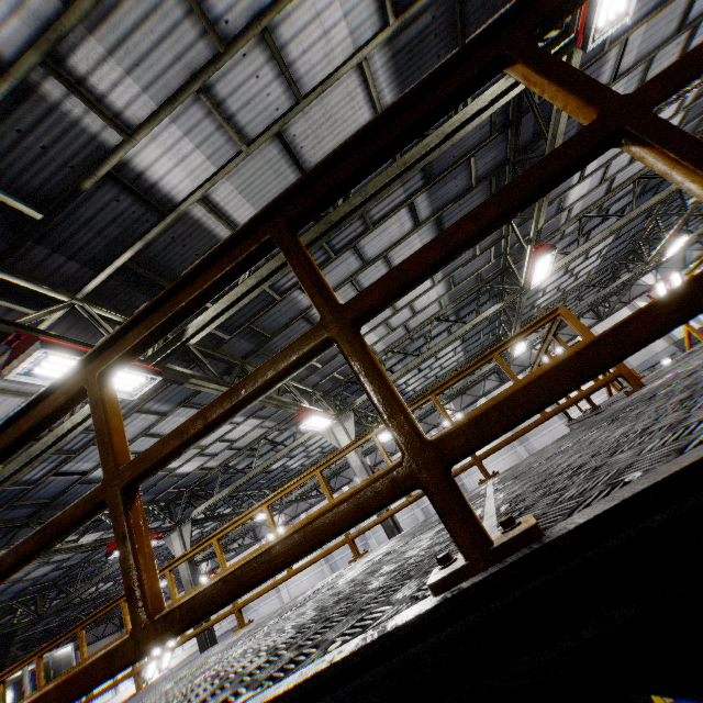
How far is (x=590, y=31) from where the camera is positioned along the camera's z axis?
13.3 ft

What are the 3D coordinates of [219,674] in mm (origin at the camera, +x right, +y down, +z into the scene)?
(-667, 1630, 1771)

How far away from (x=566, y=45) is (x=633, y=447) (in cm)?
566

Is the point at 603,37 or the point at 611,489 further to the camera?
the point at 603,37

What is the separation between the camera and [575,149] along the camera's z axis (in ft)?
3.25

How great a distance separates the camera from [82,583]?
56.9 feet

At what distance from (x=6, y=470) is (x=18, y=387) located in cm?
145

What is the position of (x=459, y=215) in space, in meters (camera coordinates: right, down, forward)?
(2.56, -3.21, 8.31)

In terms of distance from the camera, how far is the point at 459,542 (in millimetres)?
828

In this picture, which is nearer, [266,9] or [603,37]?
[266,9]

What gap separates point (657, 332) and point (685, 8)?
33.5ft

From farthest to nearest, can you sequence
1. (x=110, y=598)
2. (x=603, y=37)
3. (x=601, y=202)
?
1. (x=110, y=598)
2. (x=601, y=202)
3. (x=603, y=37)

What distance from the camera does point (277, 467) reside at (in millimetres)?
17828

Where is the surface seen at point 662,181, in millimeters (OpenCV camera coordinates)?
(11067, -6031, 12492)

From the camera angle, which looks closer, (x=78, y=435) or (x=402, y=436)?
(x=402, y=436)

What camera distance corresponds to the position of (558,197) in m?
9.78

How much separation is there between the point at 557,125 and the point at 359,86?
338 centimetres

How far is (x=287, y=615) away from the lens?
2738mm

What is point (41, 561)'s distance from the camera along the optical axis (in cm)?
1250

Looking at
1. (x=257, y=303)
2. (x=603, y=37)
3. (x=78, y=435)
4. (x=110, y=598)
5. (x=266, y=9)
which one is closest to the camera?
(x=266, y=9)

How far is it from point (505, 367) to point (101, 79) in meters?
5.51

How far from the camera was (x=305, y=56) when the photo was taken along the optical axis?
423 centimetres

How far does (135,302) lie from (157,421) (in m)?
4.26
